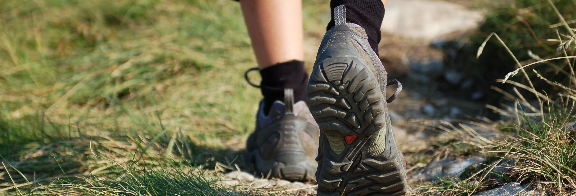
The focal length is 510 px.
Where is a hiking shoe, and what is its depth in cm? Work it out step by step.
Location: (284, 141)
Opposite edges: (284, 178), (287, 88)
Apparent size = sqrt((287 - 284)^2 + (178 - 88)^2) = 90 px
True size ≈ 12.0 cm
Distance from the camera = focal length * true size / apparent size = 510 * 12.0 / 90 = 68.0 cm
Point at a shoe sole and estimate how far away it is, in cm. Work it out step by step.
Location: (284, 169)
Opposite edges: (249, 156), (314, 178)
Apparent size = sqrt((314 - 249)^2 + (178 - 156)^2) = 69 px
True size ≈ 9.0 cm
Distance from the camera = focal length * true size / apparent size = 510 * 9.0 / 69 = 66.5 cm
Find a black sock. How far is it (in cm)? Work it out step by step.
Location: (283, 81)
Opposite edges: (262, 95), (303, 69)
Apparent size = sqrt((303 - 262)^2 + (95 - 69)^2) = 49 px
True size ≈ 6.6 cm
Distance from the camera = focal length * true size / apparent size = 510 * 6.6 / 49 = 68.7 cm
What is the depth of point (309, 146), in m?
0.684
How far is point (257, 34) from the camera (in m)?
0.676
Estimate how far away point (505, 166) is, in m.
0.579
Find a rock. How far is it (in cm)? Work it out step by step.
Location: (447, 168)
Opposite edges: (418, 176), (484, 158)
Apparent size = sqrt((484 - 418)^2 + (176 - 158)^2) = 68 px
True size ≈ 8.7 cm
Distance from the camera = focal length * true size / apparent size = 510 * 8.7 / 68 = 65.2 cm
